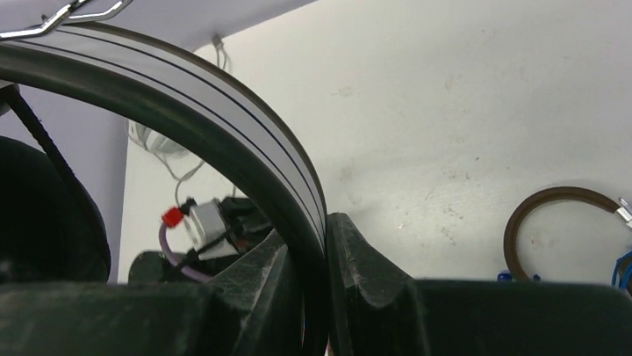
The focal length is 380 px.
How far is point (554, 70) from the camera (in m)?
0.518
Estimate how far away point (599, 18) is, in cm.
50.4
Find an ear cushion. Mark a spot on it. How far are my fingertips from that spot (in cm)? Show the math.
Where the fingertips would meet: at (315, 214), depth: about 14.9 cm
Ear cushion: at (19, 220), depth: about 13.6 cm
Ahead = object depth - fingertip depth = 13.6 - 14.9 = -1.3 cm
Right of the fingertips: about -10.6 cm
Down from the fingertips: about 0.1 cm
Straight-line distance = sqrt(ahead^2 + right^2 + down^2) = sqrt((-1.3)^2 + (-10.6)^2 + 0.1^2) = 10.7 cm
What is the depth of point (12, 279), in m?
0.136
